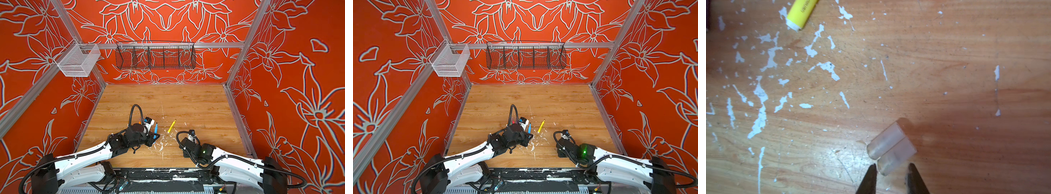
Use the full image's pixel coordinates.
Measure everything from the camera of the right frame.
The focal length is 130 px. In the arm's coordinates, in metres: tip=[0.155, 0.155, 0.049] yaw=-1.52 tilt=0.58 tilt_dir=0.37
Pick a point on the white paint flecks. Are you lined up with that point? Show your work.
White paint flecks: pixel (760, 94)
Going straight down, the gripper lands at: (896, 157)
Gap right in the picture ≈ -0.166 m
Gap up in the picture ≈ 0.056 m
Picture right, in the arm's axes = (cos(yaw), sin(yaw)) = (cos(-1.52), sin(-1.52)) = (0.051, -0.999)
Picture up, in the arm's axes = (-sin(yaw), cos(yaw)) = (0.999, 0.051)
Move = gap right × picture right + gap up × picture up = -0.166 × (0.051, -0.999) + 0.056 × (0.999, 0.051) = (0.047, 0.169) m
New position = tip + move = (0.155, 0.155) + (0.047, 0.169) = (0.202, 0.324) m
Length of the move = √(0.047² + 0.169²) = 0.175 m
Lined up (within 0.02 m)? 0.175 ≥ 0.02, so no
